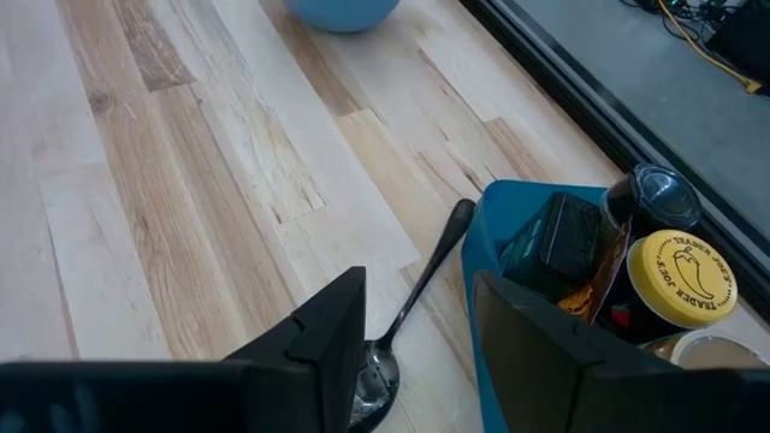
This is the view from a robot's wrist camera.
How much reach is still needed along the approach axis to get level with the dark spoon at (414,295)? Estimated 144 millimetres.
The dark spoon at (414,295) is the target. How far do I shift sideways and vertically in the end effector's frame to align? Move 10 millimetres to the right and 92 millimetres down.
